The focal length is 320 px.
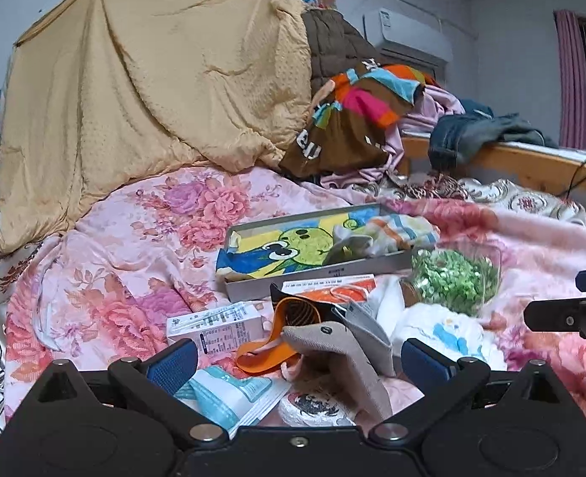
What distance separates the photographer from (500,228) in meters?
0.49

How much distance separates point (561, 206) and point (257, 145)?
2.667ft

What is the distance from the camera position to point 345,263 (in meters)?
0.47

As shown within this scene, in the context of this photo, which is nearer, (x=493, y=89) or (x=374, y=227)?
(x=374, y=227)

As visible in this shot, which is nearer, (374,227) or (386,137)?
(374,227)

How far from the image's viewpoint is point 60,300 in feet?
0.99

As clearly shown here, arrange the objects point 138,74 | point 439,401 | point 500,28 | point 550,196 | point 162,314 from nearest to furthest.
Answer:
point 439,401
point 162,314
point 550,196
point 138,74
point 500,28

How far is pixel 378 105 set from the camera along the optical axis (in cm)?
82.6

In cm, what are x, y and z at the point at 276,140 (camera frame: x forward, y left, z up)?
(98.9, 5.5, 31.7)

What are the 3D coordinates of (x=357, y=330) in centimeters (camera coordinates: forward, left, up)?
(27.8, -6.0, -8.4)

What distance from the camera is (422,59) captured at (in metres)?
1.89

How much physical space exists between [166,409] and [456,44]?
3204mm

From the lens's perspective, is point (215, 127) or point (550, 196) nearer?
point (550, 196)

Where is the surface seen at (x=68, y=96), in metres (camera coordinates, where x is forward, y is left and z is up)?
(0.852, 0.819, 0.538)

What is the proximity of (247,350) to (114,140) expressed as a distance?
2.872 ft

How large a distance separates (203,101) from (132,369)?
117.5 centimetres

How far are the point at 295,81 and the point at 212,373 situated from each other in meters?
0.99

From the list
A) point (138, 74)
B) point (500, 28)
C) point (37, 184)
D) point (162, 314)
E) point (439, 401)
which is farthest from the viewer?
point (500, 28)

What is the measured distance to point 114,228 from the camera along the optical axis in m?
0.69

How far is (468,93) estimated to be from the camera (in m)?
2.43

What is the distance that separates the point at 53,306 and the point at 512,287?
607 mm

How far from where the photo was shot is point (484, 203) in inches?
21.97

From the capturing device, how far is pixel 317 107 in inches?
38.58
